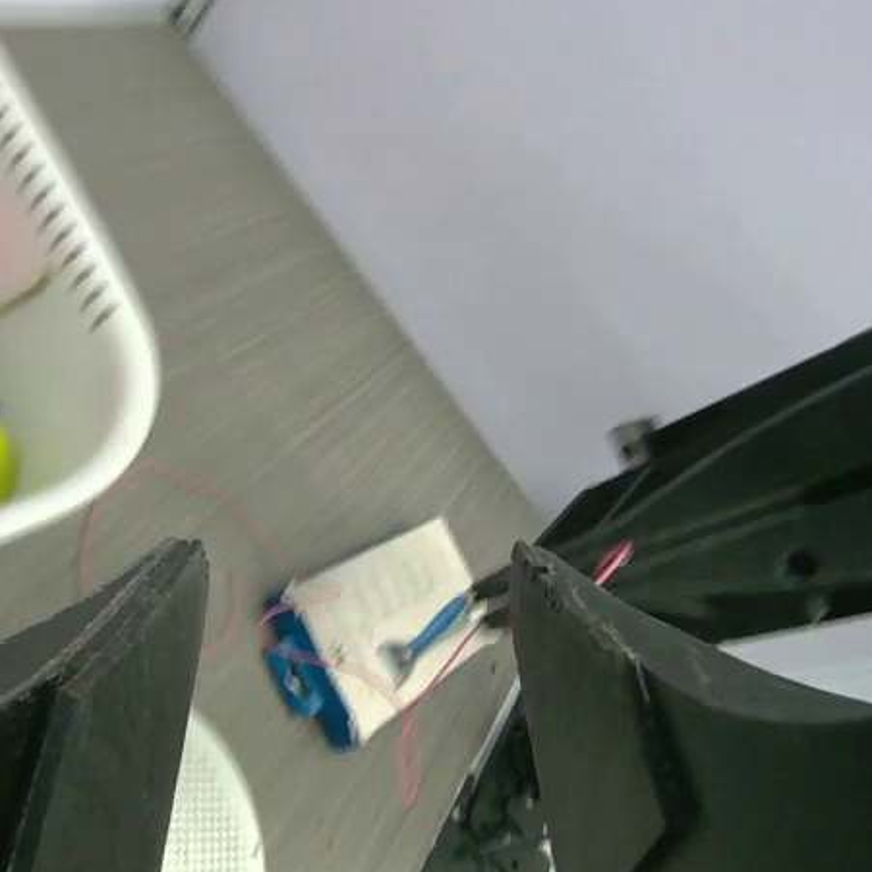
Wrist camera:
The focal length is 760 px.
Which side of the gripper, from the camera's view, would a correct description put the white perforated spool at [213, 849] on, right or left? Left
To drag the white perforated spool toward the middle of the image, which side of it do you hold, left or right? Right
